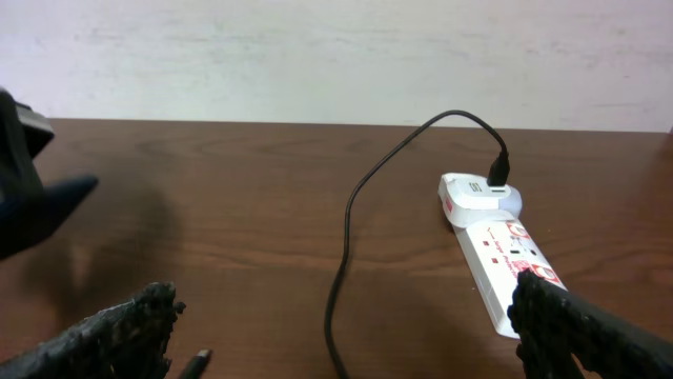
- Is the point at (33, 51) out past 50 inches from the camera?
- No.
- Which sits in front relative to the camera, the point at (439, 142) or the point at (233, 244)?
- The point at (233, 244).
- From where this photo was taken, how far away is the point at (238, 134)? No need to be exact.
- About 22 inches.
